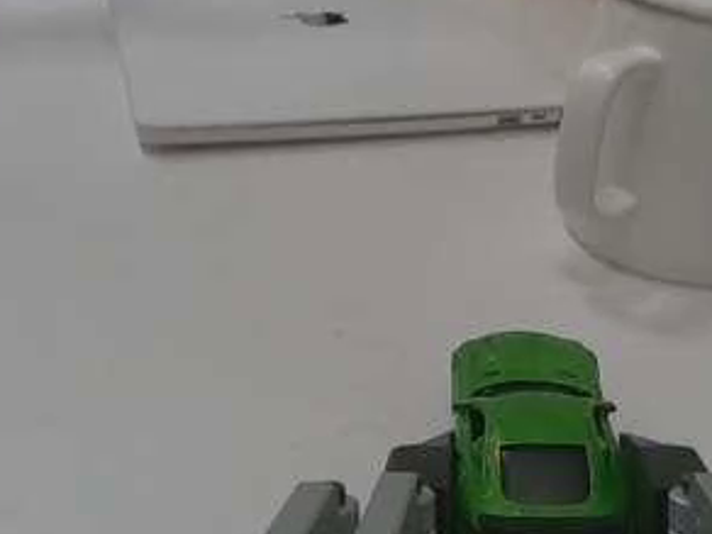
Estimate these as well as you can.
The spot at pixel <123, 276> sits 31.4 centimeters from the camera.
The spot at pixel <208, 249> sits 33.0 centimeters from the camera.
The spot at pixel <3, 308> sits 29.6 centimeters from the camera.
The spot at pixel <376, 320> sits 29.3 centimeters from the camera.
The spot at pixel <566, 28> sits 61.5 centimeters from the camera.
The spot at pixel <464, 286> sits 31.2 centimeters from the camera.
